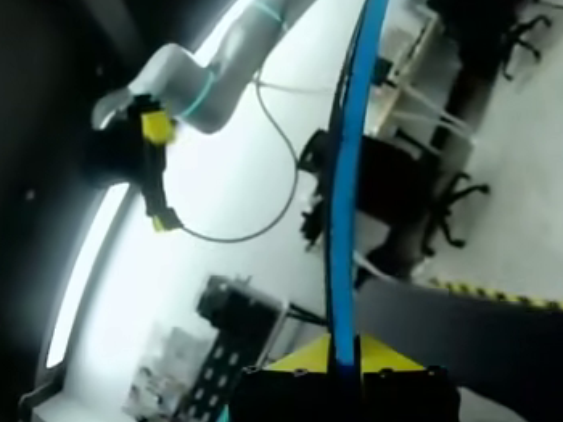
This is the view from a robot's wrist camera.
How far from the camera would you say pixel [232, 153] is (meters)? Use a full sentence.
Seen from the camera, pixel [232, 153] lies at a depth of 3.118 meters.
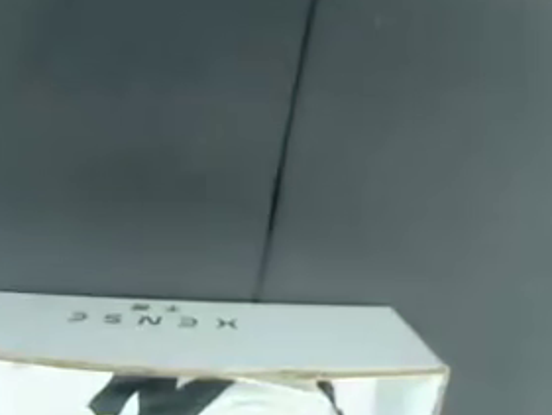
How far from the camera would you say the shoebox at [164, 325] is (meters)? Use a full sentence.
Seen from the camera, the shoebox at [164, 325] lies at a depth of 0.261 meters.
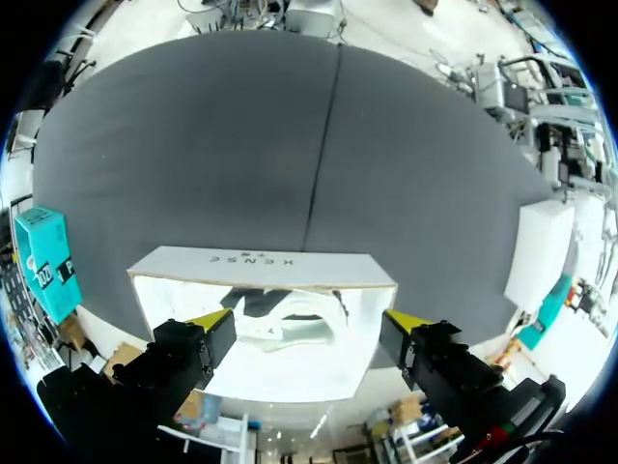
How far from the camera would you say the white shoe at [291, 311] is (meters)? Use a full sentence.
Seen from the camera, the white shoe at [291, 311] lies at a depth of 0.256 meters.
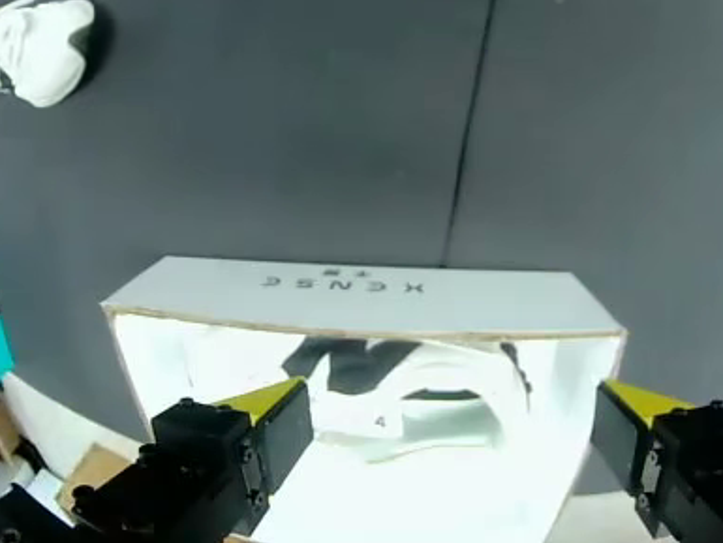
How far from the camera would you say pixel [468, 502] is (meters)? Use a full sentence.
Seen from the camera, pixel [468, 502] lies at a depth of 0.311 meters.
